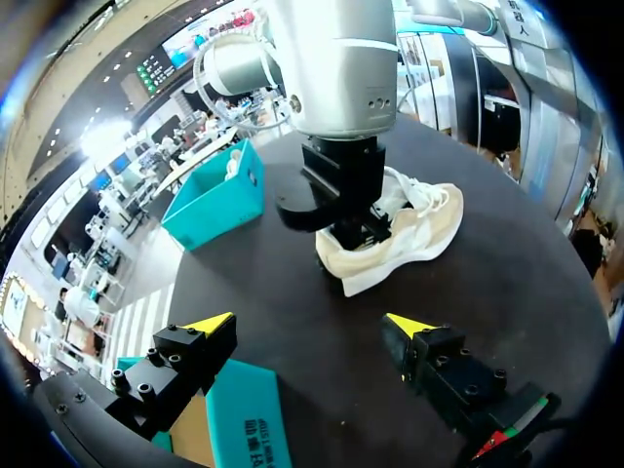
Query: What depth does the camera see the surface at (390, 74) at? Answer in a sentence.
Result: I'd estimate 102mm.
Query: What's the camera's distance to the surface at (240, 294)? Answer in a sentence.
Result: The camera is 404mm from the surface at (240, 294).
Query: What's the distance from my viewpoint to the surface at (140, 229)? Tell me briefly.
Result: About 3989mm from the camera.
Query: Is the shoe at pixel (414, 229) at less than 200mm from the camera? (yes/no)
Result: no
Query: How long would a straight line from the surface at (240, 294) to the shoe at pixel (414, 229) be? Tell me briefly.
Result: Approximately 350mm.
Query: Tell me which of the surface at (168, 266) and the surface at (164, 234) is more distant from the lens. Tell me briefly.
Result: Farther: the surface at (164, 234)
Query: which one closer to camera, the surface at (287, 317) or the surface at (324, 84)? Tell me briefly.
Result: The surface at (324, 84), by the look of it.
